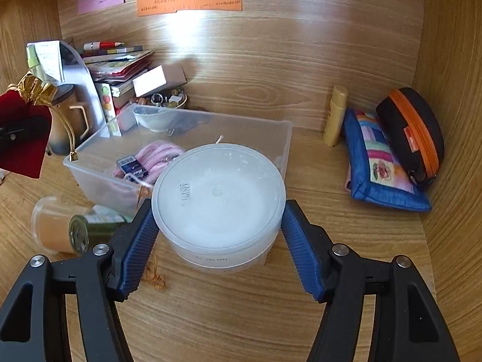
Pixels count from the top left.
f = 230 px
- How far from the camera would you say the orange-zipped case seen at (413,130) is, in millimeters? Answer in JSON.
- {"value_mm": 191}
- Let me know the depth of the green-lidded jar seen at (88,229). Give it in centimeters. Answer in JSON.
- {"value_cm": 15.1}
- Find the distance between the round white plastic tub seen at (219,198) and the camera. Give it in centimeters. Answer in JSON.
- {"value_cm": 10.3}
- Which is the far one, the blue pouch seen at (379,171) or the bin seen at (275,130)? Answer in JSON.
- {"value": "bin"}
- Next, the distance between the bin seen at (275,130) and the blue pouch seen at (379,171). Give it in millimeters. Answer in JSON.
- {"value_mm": 135}
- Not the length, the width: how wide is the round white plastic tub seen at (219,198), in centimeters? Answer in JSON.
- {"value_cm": 5.9}
